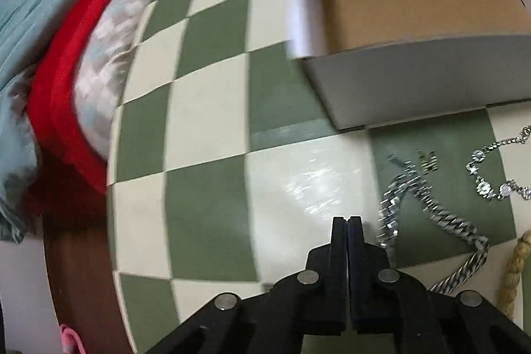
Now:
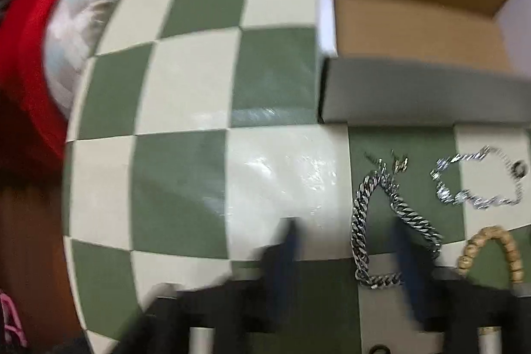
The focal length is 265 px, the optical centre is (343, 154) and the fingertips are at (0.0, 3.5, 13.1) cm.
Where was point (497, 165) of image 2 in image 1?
out of view
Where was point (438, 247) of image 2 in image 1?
[484, 252]
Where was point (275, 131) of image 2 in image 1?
[293, 148]
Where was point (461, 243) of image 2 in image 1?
[510, 243]
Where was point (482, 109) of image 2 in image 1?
[511, 83]
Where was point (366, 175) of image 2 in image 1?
[392, 181]
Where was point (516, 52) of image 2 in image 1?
out of view
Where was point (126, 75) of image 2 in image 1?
[151, 117]
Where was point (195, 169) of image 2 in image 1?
[221, 195]
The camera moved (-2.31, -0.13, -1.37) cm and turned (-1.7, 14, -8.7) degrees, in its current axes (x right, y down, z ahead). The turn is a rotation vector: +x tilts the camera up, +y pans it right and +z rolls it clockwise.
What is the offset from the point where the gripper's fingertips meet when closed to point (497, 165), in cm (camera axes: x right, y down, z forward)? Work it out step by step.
Match in image 1: out of view, so can't triangulate
Depth by eye ~ 16.8 cm
Right of the camera ~ 11.1 cm
Down from the camera ~ 0.8 cm
Offset = (right, down, depth) - fingertips = (11.1, 0.8, 16.8) - (0.0, 3.5, 13.1) = (11.1, -2.7, 3.7) cm
Between the fingers? no
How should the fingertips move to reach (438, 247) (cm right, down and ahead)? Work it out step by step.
Match in image 1: (484, 252)
Lens distortion: too large to triangulate
Depth by eye ~ 15.0 cm
Right of the camera ~ 5.9 cm
Down from the camera ~ 5.8 cm
Offset = (right, down, depth) - fingertips = (5.9, 5.8, 15.0) - (0.0, 3.5, 13.1) = (5.9, 2.3, 1.9) cm
Between the fingers? no
